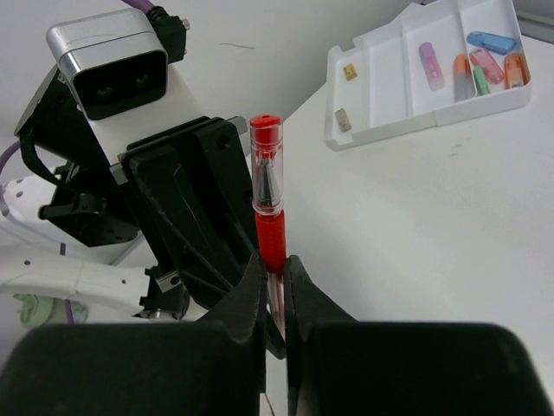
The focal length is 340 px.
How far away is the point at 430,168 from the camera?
0.55 meters

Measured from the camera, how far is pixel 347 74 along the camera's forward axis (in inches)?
28.92

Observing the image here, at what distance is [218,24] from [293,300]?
0.72 m

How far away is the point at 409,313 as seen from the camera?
0.47 m

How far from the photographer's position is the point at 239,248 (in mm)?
186

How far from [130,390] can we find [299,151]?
70.6 centimetres

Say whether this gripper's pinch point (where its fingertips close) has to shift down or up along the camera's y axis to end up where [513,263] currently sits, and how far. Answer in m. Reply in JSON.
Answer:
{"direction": "down", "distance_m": 0.044}

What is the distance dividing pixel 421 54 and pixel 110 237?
634 millimetres

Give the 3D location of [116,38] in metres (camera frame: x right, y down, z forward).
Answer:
(-0.070, -0.073, 0.142)

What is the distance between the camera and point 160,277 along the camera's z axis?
217 millimetres

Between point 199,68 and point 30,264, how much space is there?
0.49m

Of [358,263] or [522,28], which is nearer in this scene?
[358,263]

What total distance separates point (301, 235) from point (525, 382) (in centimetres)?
59.1

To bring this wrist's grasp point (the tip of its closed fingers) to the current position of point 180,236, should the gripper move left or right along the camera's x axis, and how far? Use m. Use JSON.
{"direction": "left", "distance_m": 0.049}

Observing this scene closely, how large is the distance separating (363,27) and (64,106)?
2.569 ft

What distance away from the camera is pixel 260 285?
4.35 inches

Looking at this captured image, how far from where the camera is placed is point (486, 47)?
57.7 centimetres

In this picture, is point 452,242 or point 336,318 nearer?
point 336,318

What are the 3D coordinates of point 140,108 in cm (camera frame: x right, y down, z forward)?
(-7.5, -5.4, 17.7)

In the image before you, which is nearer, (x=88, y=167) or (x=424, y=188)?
(x=88, y=167)

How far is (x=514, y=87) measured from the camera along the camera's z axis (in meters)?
0.52

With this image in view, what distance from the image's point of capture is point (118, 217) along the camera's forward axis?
0.28m

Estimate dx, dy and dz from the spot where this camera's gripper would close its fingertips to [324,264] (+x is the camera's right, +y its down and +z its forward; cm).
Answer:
(7.1, 6.6, 42.2)

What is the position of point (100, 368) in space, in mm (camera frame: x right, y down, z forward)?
(-17, 15, 31)

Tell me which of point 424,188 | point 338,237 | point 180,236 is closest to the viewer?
point 180,236

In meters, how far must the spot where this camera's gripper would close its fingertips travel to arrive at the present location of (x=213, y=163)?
0.07

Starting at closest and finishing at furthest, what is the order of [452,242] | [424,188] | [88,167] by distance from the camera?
[88,167], [452,242], [424,188]
